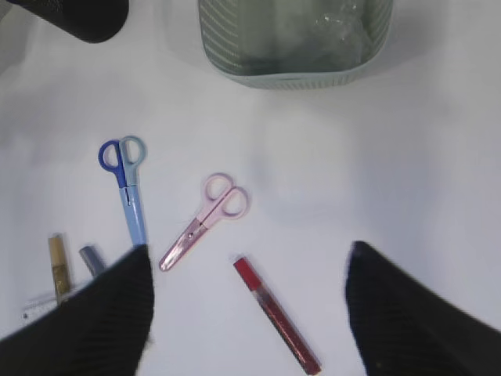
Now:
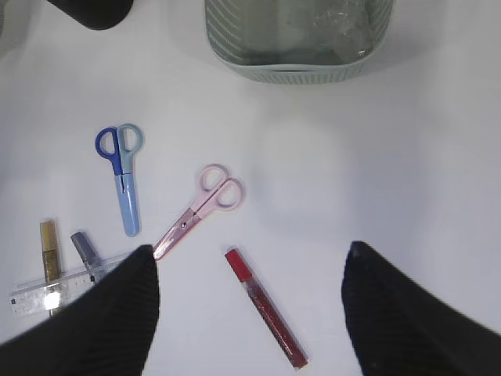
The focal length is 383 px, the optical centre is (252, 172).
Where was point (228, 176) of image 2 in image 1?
[232, 185]
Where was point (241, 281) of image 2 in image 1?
[251, 290]
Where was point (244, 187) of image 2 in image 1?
[249, 195]
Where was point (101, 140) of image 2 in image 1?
[104, 153]
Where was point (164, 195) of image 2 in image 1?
[170, 206]
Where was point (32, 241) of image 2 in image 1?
[41, 257]
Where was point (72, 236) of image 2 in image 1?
[80, 251]
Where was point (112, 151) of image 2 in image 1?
[115, 164]
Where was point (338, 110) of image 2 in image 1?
[341, 114]
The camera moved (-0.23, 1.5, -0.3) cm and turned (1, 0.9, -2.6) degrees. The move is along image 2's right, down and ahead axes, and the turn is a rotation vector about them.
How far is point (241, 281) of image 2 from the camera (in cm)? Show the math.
Match in image 1: (251, 290)
Lens distortion: small
With the camera's turn undone = (251, 290) rotated by (-1, -0.9, 2.6) degrees = (239, 297)
Shift in y = 297 - 281 = 16 px
Pixels from centre = 297 - 172 = 125 px
Depth = (focal length * move down - pixels from centre * move ahead) / shift = (383 * 1.5 - 125 * (-0.3)) / 16 = (574.5 - (-37.5)) / 16 = 612 / 16 = 38.2 cm
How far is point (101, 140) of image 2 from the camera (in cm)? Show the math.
Match in image 1: (104, 153)
Lens distortion: small
With the camera's turn undone = (104, 153) rotated by (-1, -0.9, 2.6) degrees = (98, 153)
Shift in y = 153 - 140 = 13 px
Pixels from centre = 153 - 172 = -19 px
Depth = (focal length * move down - pixels from centre * move ahead) / shift = (383 * 1.5 - (-19) * (-0.3)) / 13 = (574.5 - 5.7) / 13 = 568.8 / 13 = 43.8 cm
